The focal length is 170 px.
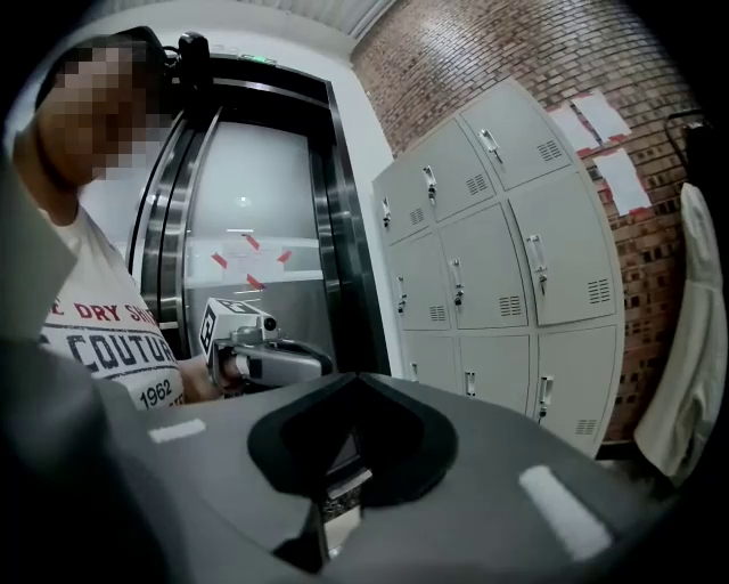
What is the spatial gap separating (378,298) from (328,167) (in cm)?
92.6

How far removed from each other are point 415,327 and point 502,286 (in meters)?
0.438

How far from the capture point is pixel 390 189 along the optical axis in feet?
2.838

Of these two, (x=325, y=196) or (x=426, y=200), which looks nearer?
(x=426, y=200)

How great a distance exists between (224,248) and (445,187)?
40.76 inches

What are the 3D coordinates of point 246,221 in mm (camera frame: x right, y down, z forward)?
(-610, -350, 759)

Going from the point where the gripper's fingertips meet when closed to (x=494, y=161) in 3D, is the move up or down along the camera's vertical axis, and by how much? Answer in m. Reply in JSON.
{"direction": "up", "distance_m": 0.511}

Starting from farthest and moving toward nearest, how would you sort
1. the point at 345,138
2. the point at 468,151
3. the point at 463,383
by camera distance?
the point at 345,138 > the point at 463,383 > the point at 468,151

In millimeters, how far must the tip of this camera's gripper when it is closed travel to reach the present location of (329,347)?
866

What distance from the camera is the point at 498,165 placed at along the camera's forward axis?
0.437 metres

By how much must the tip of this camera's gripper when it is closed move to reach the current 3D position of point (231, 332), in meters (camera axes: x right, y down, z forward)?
(-0.139, -0.005, 0.053)

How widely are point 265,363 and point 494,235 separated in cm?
69.8

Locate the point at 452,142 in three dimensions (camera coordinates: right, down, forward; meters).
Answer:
(0.373, -0.621, 0.546)

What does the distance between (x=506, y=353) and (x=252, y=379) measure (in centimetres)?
71.7

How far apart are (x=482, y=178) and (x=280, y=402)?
78.3cm

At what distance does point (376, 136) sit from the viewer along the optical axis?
1254 millimetres

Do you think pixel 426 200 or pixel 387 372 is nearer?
pixel 426 200

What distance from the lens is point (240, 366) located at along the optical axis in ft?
0.464

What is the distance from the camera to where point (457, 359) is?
2.117ft

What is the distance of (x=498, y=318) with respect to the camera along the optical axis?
20.17 inches

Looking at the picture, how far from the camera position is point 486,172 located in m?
0.475

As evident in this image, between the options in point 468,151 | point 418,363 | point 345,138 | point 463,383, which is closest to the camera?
point 468,151

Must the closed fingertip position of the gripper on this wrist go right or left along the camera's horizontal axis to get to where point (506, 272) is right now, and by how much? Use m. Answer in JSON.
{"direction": "right", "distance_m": 0.486}

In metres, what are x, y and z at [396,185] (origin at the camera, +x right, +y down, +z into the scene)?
(0.173, -0.550, 0.823)

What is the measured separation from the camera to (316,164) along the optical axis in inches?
41.12

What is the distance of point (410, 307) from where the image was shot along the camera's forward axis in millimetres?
834
